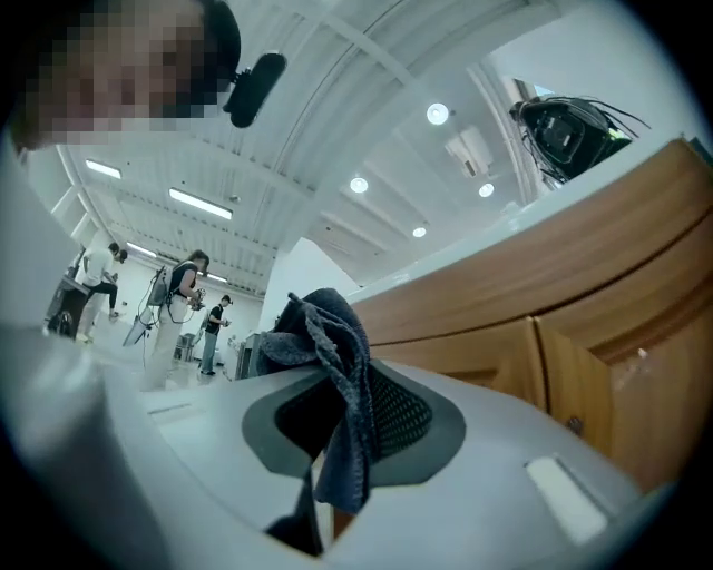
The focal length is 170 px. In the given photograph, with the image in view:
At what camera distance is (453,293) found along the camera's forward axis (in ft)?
0.53

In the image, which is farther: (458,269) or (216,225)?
(216,225)

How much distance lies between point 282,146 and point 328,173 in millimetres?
704

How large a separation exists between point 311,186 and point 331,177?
449 mm

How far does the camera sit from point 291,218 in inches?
114.08

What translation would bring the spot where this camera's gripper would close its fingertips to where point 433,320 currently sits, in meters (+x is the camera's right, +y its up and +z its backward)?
(0.090, 0.009, -0.064)

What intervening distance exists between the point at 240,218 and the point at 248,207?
423 mm

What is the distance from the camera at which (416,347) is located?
0.580 feet

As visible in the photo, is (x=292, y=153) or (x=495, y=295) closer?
(x=495, y=295)

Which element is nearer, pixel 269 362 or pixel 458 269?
pixel 269 362

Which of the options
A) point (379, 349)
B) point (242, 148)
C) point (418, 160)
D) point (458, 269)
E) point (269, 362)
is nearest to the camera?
point (269, 362)

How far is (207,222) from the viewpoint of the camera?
2768 mm

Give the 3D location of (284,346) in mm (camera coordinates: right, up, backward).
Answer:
(-44, -41, -94)

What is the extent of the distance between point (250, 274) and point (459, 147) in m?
7.26

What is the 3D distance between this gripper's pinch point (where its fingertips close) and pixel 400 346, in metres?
0.11

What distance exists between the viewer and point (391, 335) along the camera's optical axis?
0.687ft

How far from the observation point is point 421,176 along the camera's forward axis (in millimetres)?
4977

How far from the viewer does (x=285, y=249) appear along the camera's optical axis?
341.0 cm

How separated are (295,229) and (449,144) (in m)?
4.67

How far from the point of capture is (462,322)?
5.69 inches

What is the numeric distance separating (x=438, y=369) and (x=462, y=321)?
54mm

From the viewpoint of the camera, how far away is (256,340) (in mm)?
826

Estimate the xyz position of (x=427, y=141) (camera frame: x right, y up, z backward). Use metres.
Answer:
(2.014, 3.951, -3.824)

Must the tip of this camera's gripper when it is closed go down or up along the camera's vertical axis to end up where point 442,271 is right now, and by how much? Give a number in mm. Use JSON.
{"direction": "up", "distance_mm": 62}

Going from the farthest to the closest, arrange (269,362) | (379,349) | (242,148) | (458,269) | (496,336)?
(242,148)
(379,349)
(458,269)
(496,336)
(269,362)

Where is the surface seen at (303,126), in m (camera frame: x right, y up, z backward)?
(-0.632, 1.809, -1.526)

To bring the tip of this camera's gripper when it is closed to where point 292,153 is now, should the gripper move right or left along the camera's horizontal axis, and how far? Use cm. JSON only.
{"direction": "left", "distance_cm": 84.3}
